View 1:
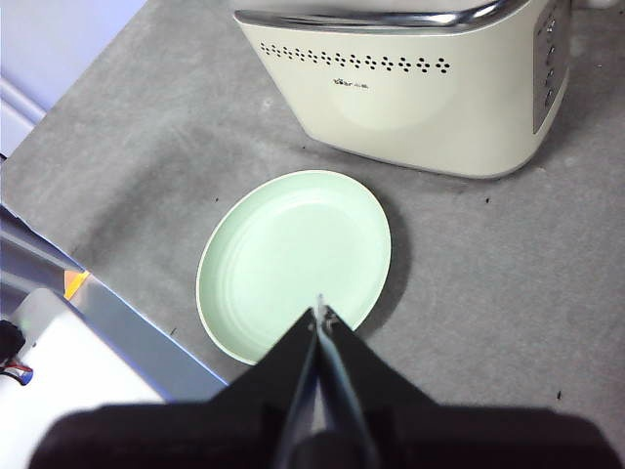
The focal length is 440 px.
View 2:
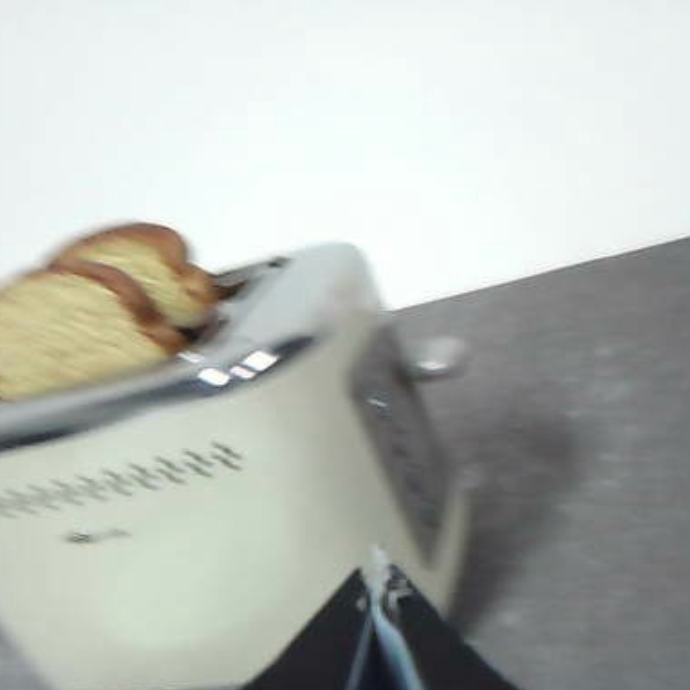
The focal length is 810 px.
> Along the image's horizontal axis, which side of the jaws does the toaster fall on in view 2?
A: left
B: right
A
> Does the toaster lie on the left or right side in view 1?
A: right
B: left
A
